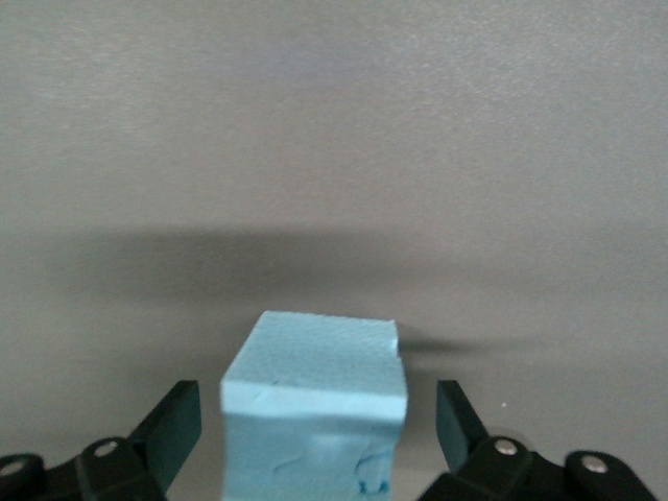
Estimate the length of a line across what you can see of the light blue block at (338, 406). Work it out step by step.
Physical size ≈ 5.7 cm
Endpoints: (221, 406), (406, 406)
Size in the image = 406 - 221 = 185 px
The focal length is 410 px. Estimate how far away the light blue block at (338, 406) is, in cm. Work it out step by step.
Distance from the camera = focal length * physical size / size in the image = 410 * 5.7 / 185 = 12.6 cm
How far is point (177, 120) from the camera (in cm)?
16.4
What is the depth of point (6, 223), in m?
0.176
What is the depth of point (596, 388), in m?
0.182
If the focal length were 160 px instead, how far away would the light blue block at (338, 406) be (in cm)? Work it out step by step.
Distance from the camera = focal length * physical size / size in the image = 160 * 5.7 / 185 = 4.9 cm
